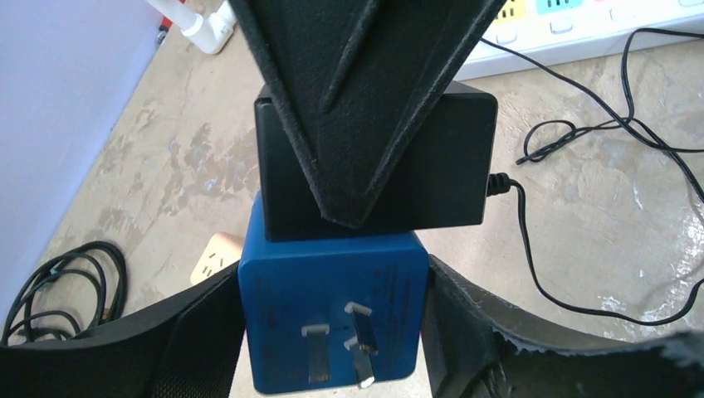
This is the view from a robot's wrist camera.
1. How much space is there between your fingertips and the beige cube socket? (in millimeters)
209 millimetres
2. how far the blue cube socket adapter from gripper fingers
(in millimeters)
37 millimetres
